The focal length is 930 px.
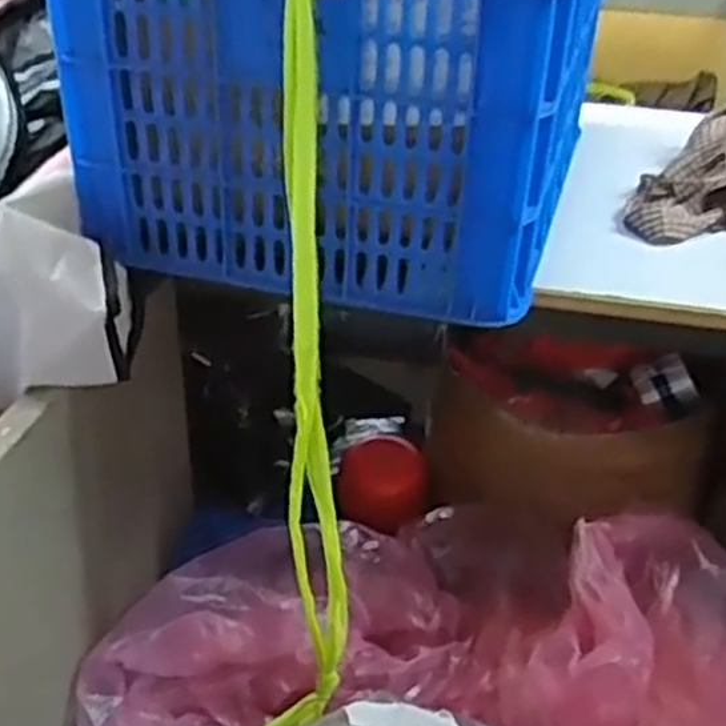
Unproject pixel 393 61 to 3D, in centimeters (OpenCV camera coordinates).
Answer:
(2.3, -22.2, 71.3)

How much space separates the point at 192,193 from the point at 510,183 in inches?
10.73

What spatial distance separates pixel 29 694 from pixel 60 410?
0.238m

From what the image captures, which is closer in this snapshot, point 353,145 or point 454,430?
point 353,145

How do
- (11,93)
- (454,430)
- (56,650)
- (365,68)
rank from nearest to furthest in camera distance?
(365,68) < (56,650) < (11,93) < (454,430)

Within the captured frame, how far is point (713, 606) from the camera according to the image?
876 millimetres

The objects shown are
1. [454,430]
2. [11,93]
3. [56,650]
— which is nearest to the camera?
[56,650]

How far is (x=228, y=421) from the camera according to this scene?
3.824 feet

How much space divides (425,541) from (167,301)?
1.278 feet

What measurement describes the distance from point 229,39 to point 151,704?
590mm

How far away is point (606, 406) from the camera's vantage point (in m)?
1.115

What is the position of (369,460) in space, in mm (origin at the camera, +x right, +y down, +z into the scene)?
(9, 122, 1151)

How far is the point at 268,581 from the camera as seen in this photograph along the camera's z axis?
0.991m

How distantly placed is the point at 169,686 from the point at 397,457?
0.411m

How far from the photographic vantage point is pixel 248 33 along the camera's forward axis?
737 mm

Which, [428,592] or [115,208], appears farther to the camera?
[428,592]

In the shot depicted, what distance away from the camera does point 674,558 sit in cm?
89.1

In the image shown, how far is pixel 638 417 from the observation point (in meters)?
1.092

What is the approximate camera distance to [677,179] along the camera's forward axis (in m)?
1.020

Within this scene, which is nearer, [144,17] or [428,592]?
[144,17]

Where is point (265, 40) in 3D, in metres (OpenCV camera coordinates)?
(-0.074, -0.246, 0.743)

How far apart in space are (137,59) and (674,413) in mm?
685

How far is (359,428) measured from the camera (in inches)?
52.69
